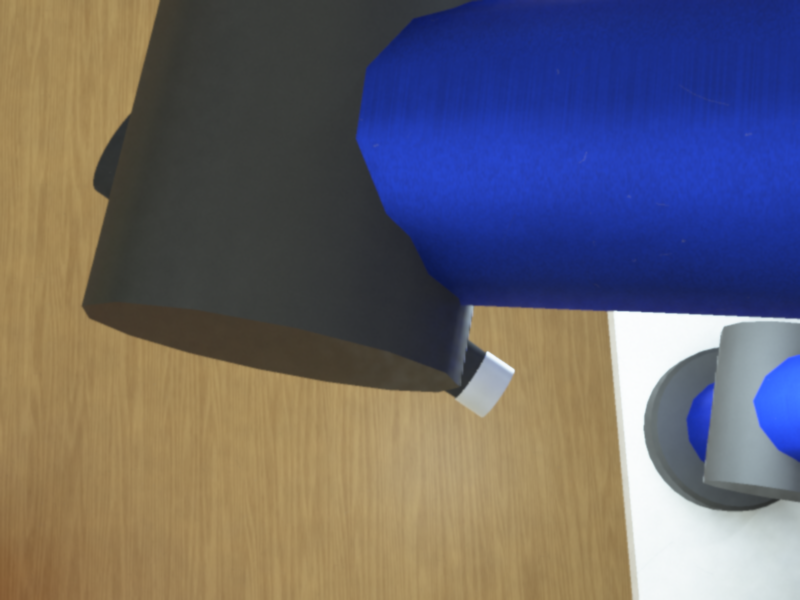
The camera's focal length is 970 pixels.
The camera sees point 17,272 at a depth of 1.64 m.
The camera sees point 674,237 at a depth of 0.21 m.
Point 777,503 appears at a camera distance of 0.82 m.
